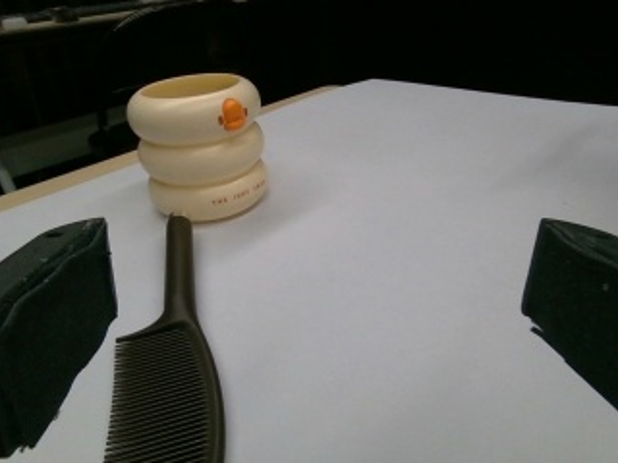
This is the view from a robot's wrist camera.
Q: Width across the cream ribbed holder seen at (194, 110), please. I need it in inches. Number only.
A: 3.9
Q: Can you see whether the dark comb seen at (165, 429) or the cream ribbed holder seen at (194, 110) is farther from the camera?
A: cream ribbed holder
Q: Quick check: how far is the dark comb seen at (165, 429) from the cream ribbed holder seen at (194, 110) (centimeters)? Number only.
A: 20.1
